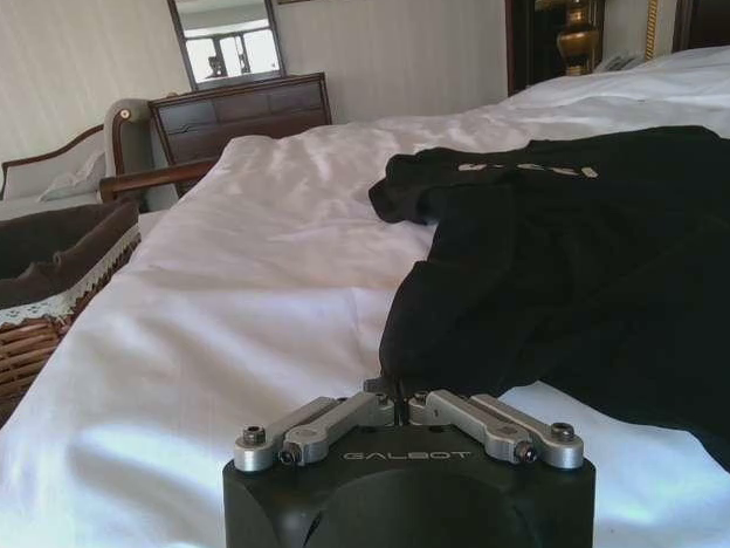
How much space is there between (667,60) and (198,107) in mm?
2519

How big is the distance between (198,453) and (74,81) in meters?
3.731

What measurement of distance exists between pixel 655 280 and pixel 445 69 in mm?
3736

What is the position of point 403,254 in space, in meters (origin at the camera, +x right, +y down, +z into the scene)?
(0.034, -0.017, 0.411)

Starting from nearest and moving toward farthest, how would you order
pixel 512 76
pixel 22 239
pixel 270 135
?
1. pixel 22 239
2. pixel 270 135
3. pixel 512 76

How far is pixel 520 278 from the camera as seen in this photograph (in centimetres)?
30.5

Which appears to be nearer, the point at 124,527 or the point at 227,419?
the point at 124,527

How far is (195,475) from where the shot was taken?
8.15 inches

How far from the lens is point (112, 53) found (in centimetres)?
311.4

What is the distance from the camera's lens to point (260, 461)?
0.129 meters

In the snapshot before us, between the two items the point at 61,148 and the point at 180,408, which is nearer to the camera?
the point at 180,408

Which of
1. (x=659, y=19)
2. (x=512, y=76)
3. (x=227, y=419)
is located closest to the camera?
(x=227, y=419)

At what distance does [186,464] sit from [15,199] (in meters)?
3.594

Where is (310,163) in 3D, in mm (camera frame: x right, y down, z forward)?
(-111, -225, 943)

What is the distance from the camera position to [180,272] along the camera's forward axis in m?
0.380

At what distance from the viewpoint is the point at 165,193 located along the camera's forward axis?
10.966 feet

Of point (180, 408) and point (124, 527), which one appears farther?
point (180, 408)

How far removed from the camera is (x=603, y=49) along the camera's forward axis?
2.624 meters

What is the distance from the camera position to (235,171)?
909 millimetres

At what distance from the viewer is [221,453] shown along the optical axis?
0.213 m

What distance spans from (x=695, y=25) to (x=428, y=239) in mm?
2354

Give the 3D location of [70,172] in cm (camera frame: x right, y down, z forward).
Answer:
(-185.2, -63.7, 290.1)

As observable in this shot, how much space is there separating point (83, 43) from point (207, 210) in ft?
10.969
